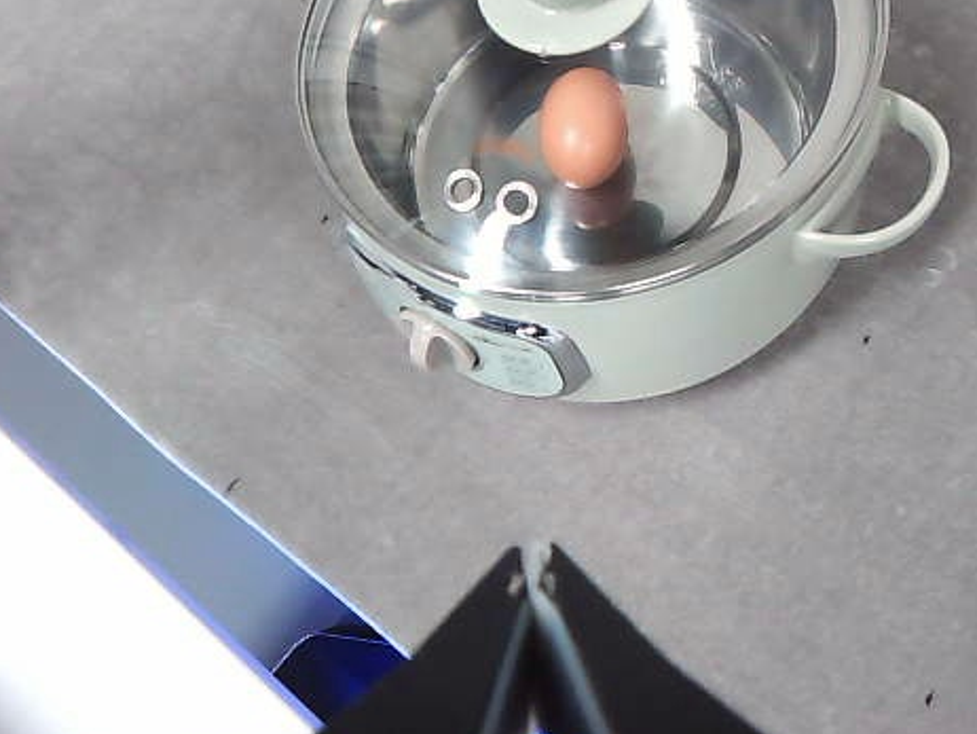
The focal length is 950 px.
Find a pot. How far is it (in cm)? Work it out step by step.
Pixel: (688, 335)
Edge pixels: (307, 142), (948, 142)
Span in pixels = 948 − 307 = 641 px
Real span ≈ 25.4 cm
Depth = focal length × real span ÷ span in pixels = 950 × 25.4 ÷ 641 = 37.6 cm
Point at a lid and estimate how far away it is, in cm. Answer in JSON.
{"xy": [730, 7], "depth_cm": 44.3}
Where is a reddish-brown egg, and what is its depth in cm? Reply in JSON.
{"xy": [582, 125], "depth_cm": 37.0}
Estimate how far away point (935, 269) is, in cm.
47.2
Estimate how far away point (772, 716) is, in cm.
41.7
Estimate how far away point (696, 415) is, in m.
0.469
